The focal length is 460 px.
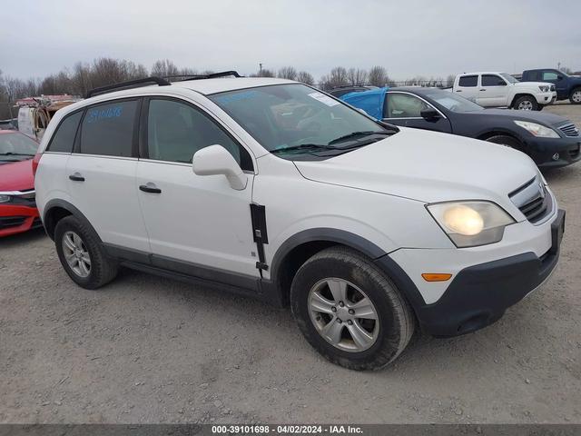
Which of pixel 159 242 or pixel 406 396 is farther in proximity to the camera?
pixel 159 242

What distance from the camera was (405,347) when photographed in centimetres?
284

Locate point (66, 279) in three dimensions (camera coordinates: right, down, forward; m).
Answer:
(-2.34, 0.64, 4.80)

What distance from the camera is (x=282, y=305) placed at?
3.09 meters

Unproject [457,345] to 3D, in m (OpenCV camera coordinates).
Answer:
(1.10, 0.85, 3.04)

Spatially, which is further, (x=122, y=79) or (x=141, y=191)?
(x=122, y=79)

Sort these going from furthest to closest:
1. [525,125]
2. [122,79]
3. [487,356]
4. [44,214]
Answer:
[122,79] > [525,125] > [44,214] > [487,356]

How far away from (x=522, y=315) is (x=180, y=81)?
3.39 metres

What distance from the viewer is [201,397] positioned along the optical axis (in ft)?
9.08

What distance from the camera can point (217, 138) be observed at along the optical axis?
10.4 feet

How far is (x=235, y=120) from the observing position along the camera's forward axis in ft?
10.3

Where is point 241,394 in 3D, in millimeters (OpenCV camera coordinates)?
(-298, 1064, 2766)

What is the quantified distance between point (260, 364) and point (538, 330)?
189cm

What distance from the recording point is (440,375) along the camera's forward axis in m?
2.78

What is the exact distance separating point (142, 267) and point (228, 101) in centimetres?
159

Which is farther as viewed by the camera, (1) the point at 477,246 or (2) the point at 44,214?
(2) the point at 44,214

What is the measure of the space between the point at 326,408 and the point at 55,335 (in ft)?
7.69

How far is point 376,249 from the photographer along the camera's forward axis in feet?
8.14

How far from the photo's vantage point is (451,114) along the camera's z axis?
7.21 m

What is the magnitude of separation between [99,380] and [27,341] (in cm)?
99

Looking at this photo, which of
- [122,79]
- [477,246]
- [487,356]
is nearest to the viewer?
[477,246]

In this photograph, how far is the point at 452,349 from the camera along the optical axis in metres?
3.01

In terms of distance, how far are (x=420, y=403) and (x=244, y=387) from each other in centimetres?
104
